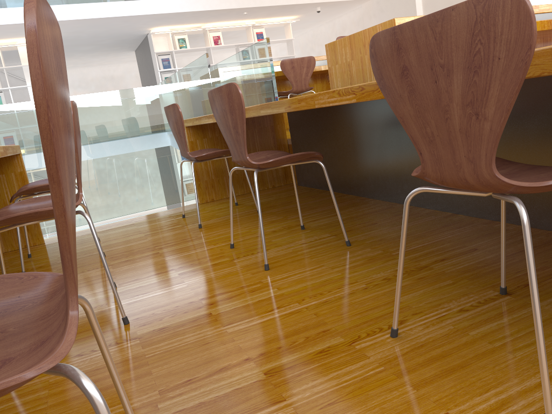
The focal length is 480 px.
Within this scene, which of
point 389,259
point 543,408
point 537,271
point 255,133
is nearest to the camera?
point 543,408

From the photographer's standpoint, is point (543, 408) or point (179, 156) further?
point (179, 156)

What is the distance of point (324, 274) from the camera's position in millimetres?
1644

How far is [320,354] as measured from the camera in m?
1.12

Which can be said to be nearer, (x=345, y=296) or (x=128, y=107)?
(x=345, y=296)

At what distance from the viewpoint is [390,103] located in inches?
39.4

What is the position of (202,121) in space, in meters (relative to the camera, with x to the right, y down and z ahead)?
(-0.45, -0.52, 2.90)

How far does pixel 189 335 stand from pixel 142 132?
86.9 inches

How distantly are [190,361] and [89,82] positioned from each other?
1240 centimetres

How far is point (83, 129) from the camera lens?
10.1ft

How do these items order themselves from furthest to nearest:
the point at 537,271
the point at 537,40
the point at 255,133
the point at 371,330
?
the point at 255,133 → the point at 537,40 → the point at 537,271 → the point at 371,330

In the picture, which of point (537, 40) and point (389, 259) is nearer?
point (389, 259)

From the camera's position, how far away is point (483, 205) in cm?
198

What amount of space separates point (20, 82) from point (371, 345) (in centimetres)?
1074

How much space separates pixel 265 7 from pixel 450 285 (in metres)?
7.95

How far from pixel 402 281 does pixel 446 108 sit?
749 mm

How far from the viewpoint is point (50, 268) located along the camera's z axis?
7.58 feet

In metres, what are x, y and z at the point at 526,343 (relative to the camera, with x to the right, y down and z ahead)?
(0.54, 0.30, 1.03)

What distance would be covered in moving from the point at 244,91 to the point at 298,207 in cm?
163

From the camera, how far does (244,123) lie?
173 centimetres

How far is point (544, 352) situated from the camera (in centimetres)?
77

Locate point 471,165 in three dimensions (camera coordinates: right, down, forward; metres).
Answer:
(0.35, -0.07, 0.85)

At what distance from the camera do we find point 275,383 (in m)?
1.03
